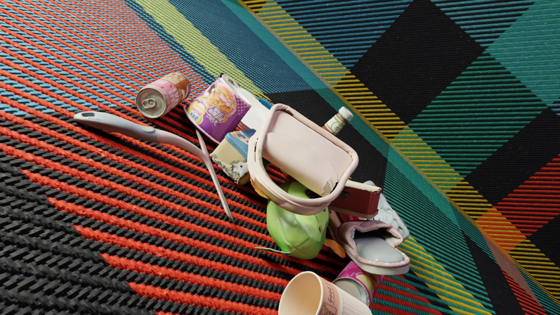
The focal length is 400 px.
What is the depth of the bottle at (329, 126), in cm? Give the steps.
Endpoints: (349, 109), (285, 175)
Actual span ≈ 20.9 cm
Span in pixels = √((349 − 285)² + (175 − 109)²) = 92 px
Distance = focal length × actual span ÷ span in pixels = 400 × 20.9 ÷ 92 = 90.9 cm
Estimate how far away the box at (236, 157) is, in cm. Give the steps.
Endpoints: (239, 130), (240, 185)
Actual span ≈ 10.8 cm
Span in pixels = √((240 − 239)² + (185 − 130)²) = 55 px
Distance = focal length × actual span ÷ span in pixels = 400 × 10.8 ÷ 55 = 78.5 cm
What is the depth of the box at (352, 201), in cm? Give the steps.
Endpoints: (331, 202), (377, 213)
Actual span ≈ 10.2 cm
Span in pixels = √((377 − 331)² + (213 − 202)²) = 47 px
Distance = focal length × actual span ÷ span in pixels = 400 × 10.2 ÷ 47 = 86.8 cm
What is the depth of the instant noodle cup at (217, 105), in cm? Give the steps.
Endpoints: (197, 128), (239, 91)
Actual span ≈ 11.1 cm
Span in pixels = √((239 − 197)² + (128 − 91)²) = 56 px
Distance = focal length × actual span ÷ span in pixels = 400 × 11.1 ÷ 56 = 79.3 cm
